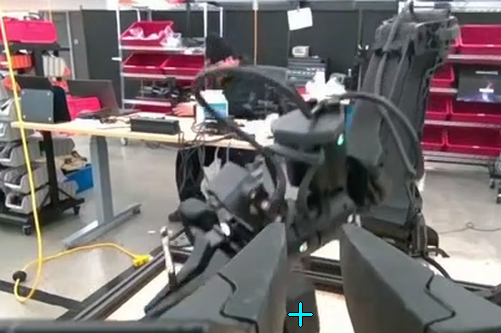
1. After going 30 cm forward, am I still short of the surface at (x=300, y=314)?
No.
